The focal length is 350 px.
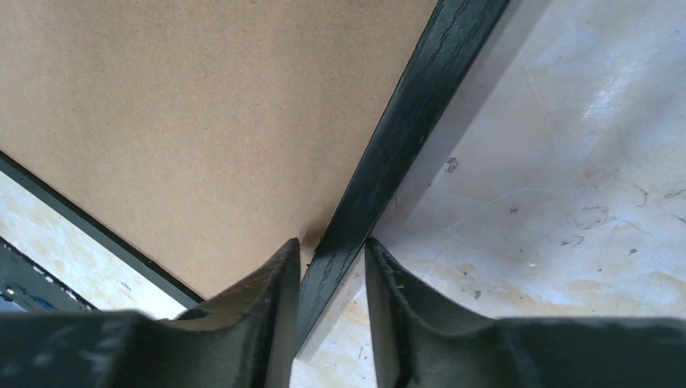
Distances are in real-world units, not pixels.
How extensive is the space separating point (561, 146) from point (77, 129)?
0.751ft

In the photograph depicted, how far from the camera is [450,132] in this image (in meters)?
0.11

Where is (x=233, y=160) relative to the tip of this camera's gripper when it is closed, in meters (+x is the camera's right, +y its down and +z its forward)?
(-0.043, -0.036, 0.001)

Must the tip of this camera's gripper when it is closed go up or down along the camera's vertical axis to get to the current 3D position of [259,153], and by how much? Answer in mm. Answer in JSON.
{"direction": "up", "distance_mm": 38}

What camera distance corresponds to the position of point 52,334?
3.2cm

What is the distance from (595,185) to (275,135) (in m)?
0.11

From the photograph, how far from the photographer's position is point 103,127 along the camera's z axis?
178 mm

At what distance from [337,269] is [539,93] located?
101 mm

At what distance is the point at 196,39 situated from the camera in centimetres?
12.8

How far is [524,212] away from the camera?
0.380 feet

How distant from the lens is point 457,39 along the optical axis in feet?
0.31

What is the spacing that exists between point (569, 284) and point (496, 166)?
5.1cm

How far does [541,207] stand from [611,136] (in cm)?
2.8

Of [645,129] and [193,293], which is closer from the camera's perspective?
[645,129]

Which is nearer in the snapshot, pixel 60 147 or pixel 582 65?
pixel 582 65

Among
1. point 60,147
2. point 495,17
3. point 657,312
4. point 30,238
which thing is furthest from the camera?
point 30,238

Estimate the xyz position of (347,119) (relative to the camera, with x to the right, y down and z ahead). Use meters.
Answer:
(0.001, -0.026, 0.120)

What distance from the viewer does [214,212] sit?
0.17 m

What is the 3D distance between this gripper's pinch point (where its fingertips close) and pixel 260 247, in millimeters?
42

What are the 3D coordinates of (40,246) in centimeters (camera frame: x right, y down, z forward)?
(-28.3, 4.7, 32.3)

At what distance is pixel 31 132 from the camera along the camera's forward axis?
214mm

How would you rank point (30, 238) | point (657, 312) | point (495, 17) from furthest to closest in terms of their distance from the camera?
point (30, 238) → point (657, 312) → point (495, 17)

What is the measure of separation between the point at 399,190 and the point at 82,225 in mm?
226

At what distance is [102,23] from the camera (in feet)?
0.47

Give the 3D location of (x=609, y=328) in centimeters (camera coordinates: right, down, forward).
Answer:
(2.5, 1.3, 3.3)

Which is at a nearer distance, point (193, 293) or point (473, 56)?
point (473, 56)

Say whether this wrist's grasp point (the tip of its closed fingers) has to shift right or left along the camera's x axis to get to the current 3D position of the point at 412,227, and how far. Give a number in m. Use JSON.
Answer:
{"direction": "right", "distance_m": 0.031}
